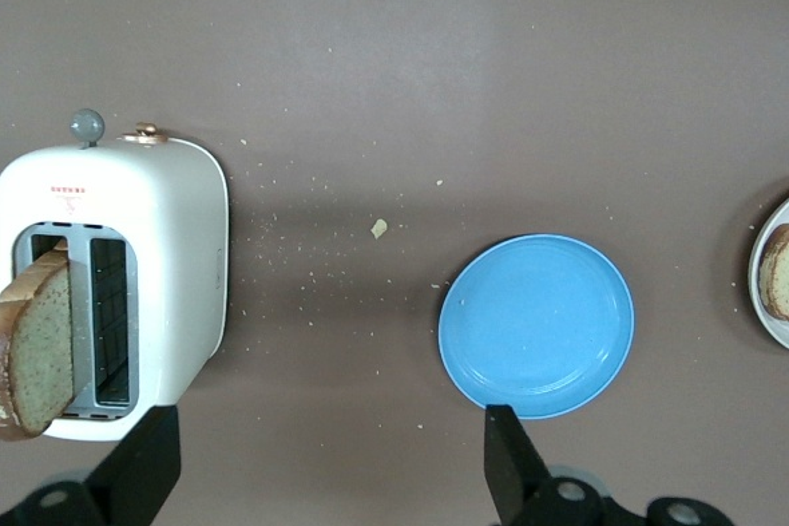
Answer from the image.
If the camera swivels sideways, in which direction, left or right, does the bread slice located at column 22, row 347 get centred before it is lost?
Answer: left
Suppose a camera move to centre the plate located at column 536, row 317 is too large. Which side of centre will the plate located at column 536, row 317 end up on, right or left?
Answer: left
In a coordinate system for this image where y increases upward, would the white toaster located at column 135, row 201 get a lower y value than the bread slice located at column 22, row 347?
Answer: no
